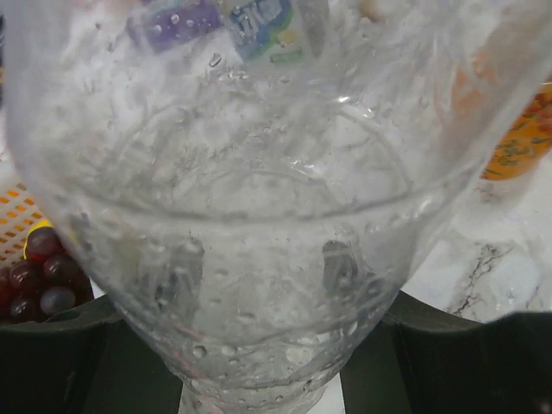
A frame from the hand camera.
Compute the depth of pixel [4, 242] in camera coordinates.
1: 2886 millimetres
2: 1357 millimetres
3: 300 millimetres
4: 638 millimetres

3

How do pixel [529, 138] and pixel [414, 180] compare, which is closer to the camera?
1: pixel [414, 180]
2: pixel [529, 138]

2

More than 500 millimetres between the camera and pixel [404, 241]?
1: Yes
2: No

2

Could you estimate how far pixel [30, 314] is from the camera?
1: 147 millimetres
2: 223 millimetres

2

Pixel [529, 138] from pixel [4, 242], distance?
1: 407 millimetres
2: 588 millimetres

1

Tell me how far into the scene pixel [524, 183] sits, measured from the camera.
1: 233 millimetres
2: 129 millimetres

1

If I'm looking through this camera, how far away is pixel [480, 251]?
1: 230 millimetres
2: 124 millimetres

1

